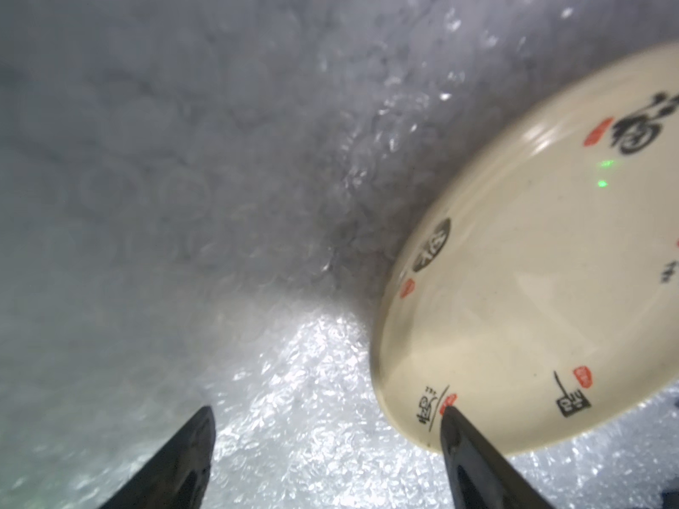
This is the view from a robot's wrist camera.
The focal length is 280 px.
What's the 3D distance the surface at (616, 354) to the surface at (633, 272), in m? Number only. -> 0.040
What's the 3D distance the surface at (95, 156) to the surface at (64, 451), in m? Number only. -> 0.119
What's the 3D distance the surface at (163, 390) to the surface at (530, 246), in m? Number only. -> 0.143
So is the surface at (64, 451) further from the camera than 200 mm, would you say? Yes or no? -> no
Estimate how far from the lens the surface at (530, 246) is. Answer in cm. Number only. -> 10.3
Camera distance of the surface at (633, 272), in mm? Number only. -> 117
